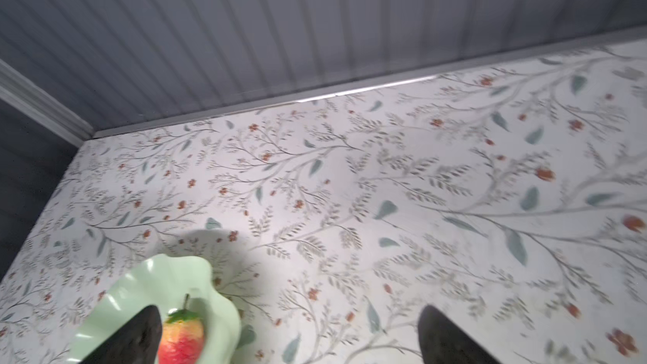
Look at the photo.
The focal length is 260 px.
What lateral offset do the fingertips have to make up to be aligned with the pale green fruit bowl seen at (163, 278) (m)?

0.161 meters to the left.

Which way should the end effector shift to line up with the strawberry, left or right?

Left.

how far ahead along the gripper direction is the strawberry
Give it in m.

0.117 meters.

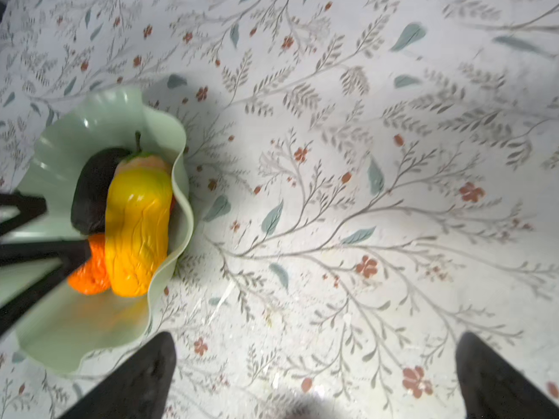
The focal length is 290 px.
What lateral offset do the fingertips have to make up to be aligned with the pale green fruit bowl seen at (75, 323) (m)?

0.211 meters to the left.

Which way should the end effector shift to line up with the dark avocado, left or right?

Left.

how far ahead along the gripper direction is the pale green fruit bowl
Give it in m.

0.117 meters.

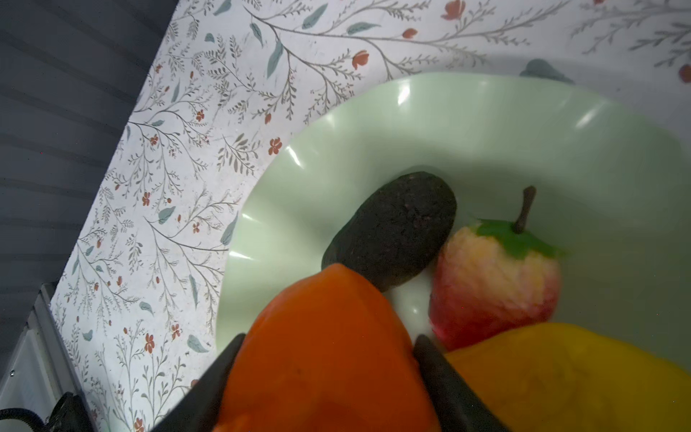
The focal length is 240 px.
What lateral offset do the fingertips have to make up to be aligned with the dark avocado (m)?

0.032 meters to the right.

Which way should the end effector shift to line up with the pale green fruit bowl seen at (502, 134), left or right?

Right.

how far ahead along the gripper direction is the dark avocado
Give it in m.

0.045 meters.

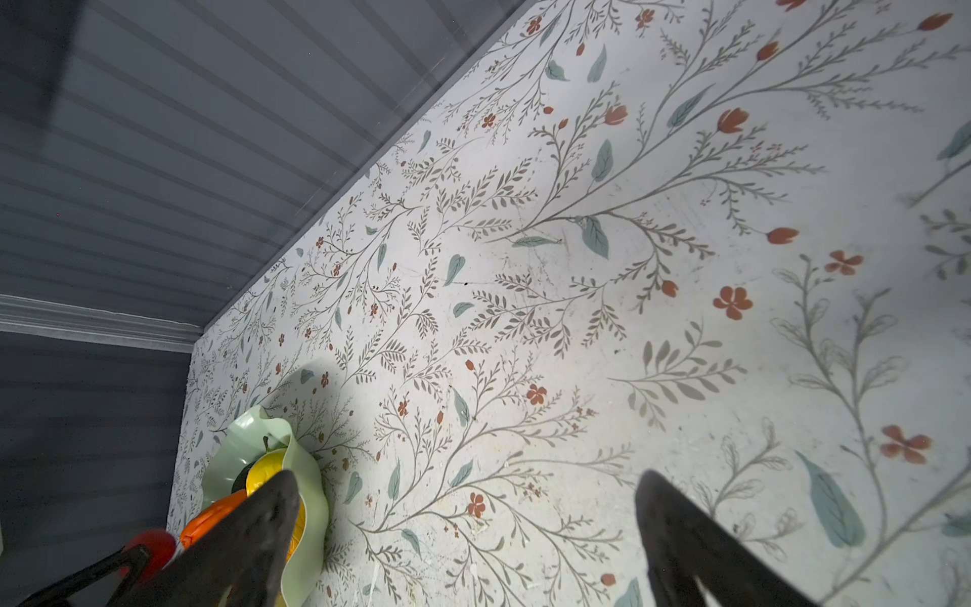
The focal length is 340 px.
What lateral offset do the fingertips have to make up to be aligned with the pale green fruit bowl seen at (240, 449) (m)?

0.258 meters to the left.

how far ahead along the gripper direction is the pale green fruit bowl
Give it in m.

0.217 meters.

